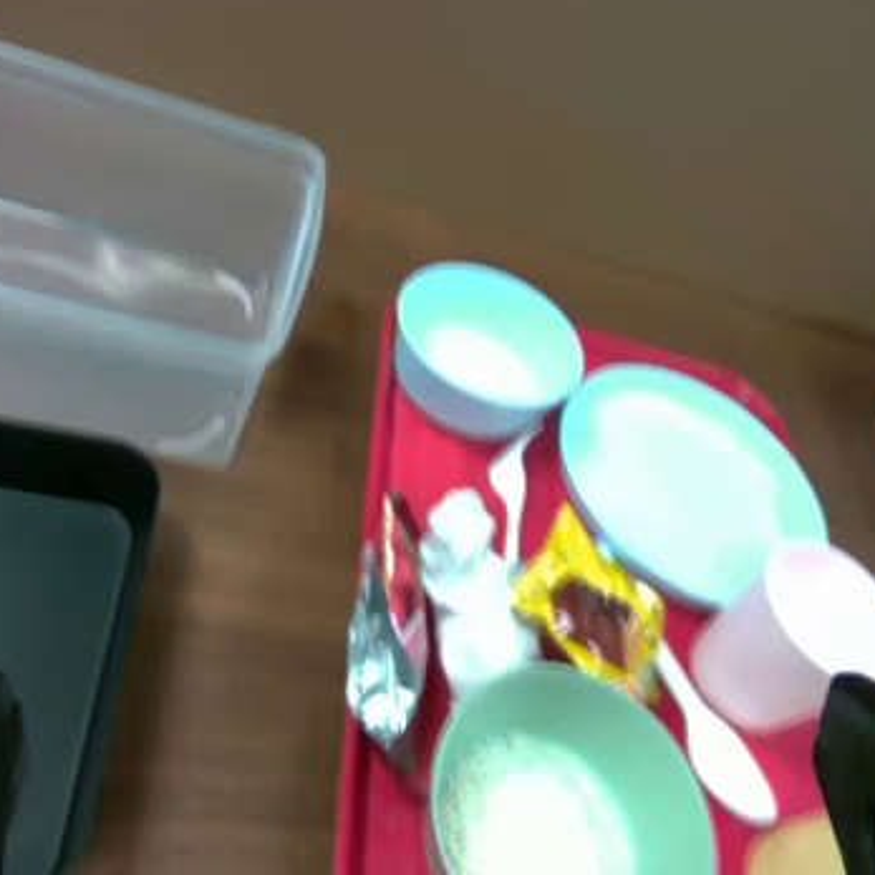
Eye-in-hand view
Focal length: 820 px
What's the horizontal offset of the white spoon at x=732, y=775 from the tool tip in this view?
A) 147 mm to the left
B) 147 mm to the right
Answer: B
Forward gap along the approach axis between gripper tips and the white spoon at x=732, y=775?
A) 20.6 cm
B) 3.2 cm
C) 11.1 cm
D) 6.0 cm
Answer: A
